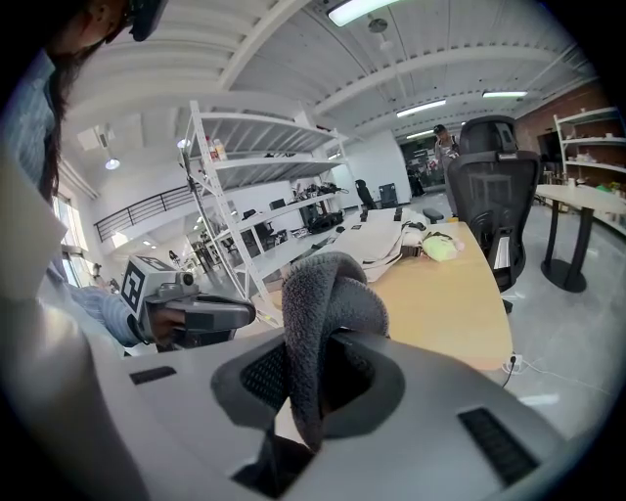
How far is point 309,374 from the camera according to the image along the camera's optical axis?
0.074 m

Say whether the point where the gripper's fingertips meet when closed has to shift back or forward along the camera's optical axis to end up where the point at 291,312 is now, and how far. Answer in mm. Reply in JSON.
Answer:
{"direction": "back", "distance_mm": 27}

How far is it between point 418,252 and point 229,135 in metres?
1.655

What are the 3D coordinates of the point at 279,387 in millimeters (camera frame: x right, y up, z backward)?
(-21, -84, -73)

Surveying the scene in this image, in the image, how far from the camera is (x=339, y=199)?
2613 mm

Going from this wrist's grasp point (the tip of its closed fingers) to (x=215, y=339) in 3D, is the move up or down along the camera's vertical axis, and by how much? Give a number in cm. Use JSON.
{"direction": "down", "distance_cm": 5.1}

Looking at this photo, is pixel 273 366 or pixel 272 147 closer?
pixel 273 366

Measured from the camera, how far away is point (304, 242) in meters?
1.527

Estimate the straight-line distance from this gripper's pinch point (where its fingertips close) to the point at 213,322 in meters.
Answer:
0.110

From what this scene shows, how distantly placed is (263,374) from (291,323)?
3.2 centimetres

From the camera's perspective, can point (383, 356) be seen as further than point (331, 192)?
No

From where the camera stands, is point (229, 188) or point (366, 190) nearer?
point (229, 188)

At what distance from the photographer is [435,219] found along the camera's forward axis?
70.1 centimetres

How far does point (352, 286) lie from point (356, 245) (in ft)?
1.348

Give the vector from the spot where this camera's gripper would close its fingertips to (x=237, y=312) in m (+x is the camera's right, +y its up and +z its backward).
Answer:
(-0.079, -0.014, -0.046)

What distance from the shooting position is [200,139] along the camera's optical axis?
655 millimetres

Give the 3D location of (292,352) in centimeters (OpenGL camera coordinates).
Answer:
(-1.1, -5.6, -7.5)

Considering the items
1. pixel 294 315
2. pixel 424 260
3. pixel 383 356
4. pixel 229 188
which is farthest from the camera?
pixel 229 188

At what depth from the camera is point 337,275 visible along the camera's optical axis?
9.5 centimetres

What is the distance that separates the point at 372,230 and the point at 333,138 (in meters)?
2.172

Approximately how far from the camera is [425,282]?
29.8 cm

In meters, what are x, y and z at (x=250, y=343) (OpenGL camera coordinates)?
(-0.033, -0.049, -0.070)

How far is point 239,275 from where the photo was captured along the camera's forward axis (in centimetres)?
140.0

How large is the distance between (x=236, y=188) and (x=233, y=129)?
591mm

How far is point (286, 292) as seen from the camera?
86mm

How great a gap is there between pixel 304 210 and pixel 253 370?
5010 mm

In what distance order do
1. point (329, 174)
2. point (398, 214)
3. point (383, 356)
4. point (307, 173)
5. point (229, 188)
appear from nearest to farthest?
point (383, 356), point (398, 214), point (229, 188), point (307, 173), point (329, 174)
